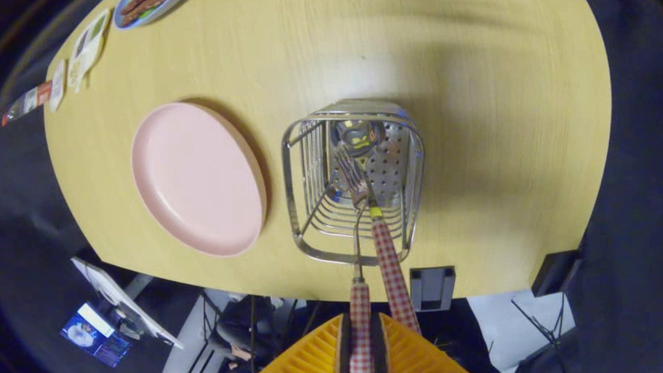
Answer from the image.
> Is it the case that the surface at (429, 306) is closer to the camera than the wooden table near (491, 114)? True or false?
false
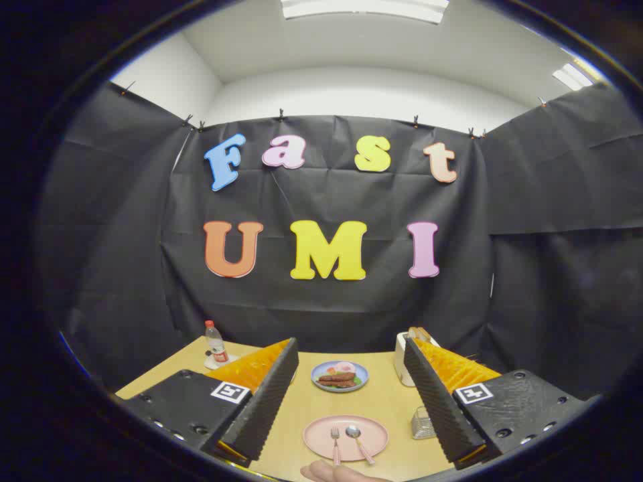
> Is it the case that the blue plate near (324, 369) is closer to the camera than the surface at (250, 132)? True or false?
true
